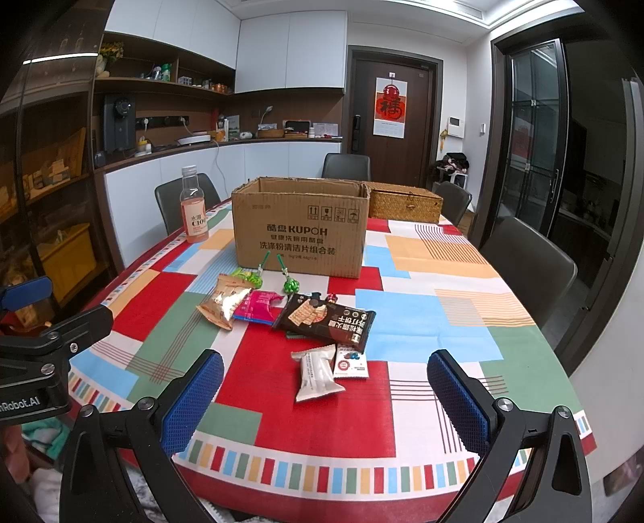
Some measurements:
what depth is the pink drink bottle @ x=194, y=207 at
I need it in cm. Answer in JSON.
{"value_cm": 51.3}
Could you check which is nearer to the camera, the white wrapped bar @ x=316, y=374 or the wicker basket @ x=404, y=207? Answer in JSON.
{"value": "white wrapped bar"}
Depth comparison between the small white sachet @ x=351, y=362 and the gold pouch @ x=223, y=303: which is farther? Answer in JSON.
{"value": "gold pouch"}
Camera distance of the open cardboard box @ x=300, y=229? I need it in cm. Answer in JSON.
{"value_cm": 39.7}
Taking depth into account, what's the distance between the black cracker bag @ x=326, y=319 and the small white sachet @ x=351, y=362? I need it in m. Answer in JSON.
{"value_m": 0.064}
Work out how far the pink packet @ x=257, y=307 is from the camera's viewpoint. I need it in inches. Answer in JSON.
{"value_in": 12.7}
